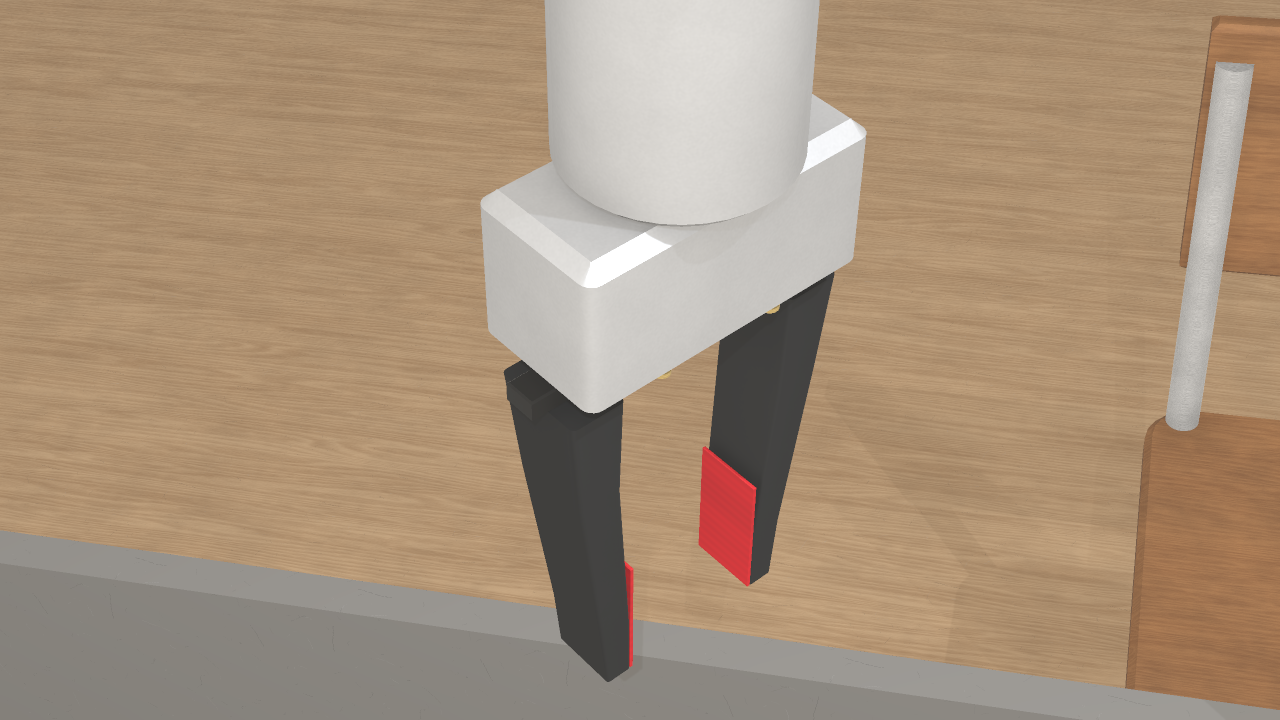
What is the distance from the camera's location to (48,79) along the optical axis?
319.6 cm

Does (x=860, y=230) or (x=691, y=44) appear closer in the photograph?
(x=691, y=44)

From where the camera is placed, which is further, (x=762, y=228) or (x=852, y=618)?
(x=852, y=618)

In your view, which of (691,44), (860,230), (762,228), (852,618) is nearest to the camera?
(691,44)

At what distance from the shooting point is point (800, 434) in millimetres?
2430

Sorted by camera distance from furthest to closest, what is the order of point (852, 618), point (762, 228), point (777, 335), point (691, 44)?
1. point (852, 618)
2. point (777, 335)
3. point (762, 228)
4. point (691, 44)

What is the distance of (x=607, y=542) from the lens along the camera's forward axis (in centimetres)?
48.4

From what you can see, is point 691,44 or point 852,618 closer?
point 691,44

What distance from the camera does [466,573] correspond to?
2.28 metres

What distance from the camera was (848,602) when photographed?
2.21 meters

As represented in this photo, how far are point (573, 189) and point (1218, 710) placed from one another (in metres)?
0.49

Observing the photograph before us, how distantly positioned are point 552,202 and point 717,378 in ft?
0.36

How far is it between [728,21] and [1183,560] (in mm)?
1308

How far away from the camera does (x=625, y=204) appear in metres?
0.41

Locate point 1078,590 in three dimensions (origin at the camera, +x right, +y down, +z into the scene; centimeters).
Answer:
(48.6, 25.5, 220.4)

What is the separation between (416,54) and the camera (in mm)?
3184

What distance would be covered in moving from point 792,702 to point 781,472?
344 mm

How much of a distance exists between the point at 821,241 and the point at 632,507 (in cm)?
190.2

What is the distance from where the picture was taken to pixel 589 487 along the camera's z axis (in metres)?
0.46

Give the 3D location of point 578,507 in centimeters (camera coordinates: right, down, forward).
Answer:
(-1.4, 3.5, 46.7)

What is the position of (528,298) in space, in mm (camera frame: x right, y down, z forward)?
(-24, -13, 431)

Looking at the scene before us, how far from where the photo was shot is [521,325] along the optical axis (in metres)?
0.44

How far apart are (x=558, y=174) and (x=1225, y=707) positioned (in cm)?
49.3
